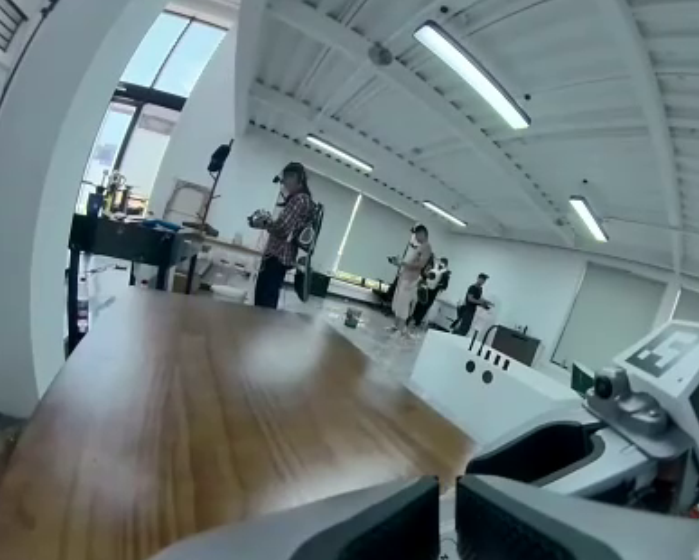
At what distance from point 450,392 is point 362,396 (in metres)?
2.036

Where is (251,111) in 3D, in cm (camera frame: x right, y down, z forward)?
(-178.2, -289.8, 465.6)

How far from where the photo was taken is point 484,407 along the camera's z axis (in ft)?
5.946

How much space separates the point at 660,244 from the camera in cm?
225.6

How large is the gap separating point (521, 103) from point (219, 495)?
3.064 m

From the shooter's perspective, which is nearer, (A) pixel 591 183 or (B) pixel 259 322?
(B) pixel 259 322

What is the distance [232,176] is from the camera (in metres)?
5.180

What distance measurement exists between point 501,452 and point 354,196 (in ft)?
17.456

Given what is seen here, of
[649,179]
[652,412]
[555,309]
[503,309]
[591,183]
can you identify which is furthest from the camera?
[503,309]

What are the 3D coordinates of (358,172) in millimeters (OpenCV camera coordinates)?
(106, -1989, 5135)

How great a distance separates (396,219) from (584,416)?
498.6cm

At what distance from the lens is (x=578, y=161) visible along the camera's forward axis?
7.272ft

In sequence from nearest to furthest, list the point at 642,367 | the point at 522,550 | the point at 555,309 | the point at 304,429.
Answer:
the point at 522,550 < the point at 642,367 < the point at 304,429 < the point at 555,309

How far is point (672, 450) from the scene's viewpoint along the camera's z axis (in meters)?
0.057

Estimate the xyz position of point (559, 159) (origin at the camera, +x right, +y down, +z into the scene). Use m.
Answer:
(2.177, -1.473, 2.402)

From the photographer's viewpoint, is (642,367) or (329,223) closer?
(642,367)

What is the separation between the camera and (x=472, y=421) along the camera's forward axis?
186.8 cm

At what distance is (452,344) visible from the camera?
7.458 ft

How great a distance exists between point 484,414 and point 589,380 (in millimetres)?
2580

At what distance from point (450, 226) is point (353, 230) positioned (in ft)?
5.668

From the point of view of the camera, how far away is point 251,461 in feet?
0.841

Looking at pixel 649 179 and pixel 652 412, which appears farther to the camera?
pixel 649 179

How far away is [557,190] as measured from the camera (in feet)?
9.578
